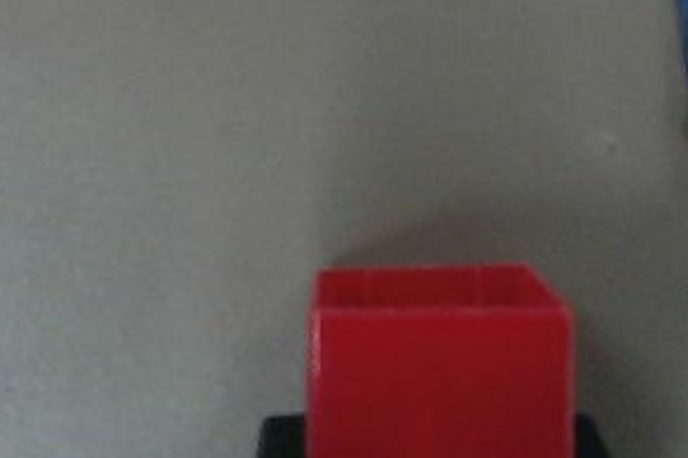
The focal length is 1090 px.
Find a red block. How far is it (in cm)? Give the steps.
Position in the image: (443, 393)
Endpoints: (307, 455), (572, 455)
Size in the image = 572 - 307 = 265 px
True size ≈ 3.1 cm
Distance from the camera = focal length · true size / size in the image = 1090 · 3.1 / 265 = 12.8 cm
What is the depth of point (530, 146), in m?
0.161
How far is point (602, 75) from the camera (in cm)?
16.0
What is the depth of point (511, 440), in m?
0.129
